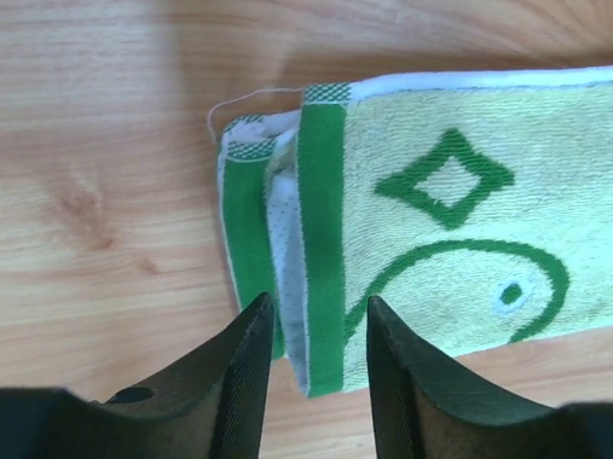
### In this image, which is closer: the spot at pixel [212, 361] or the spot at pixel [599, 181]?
It's the spot at pixel [212, 361].

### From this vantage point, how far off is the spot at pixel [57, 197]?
Roughly 159 millimetres.

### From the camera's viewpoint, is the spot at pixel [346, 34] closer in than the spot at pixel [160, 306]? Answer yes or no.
yes

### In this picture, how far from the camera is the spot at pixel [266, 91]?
The spot at pixel [266, 91] sits about 148 millimetres away.

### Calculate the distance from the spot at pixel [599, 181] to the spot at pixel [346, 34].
Approximately 111 millimetres.

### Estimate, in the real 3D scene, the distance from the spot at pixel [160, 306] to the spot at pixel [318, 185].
roughly 93 millimetres

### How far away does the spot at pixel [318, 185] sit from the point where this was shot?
The spot at pixel [318, 185] sits about 150 millimetres away.

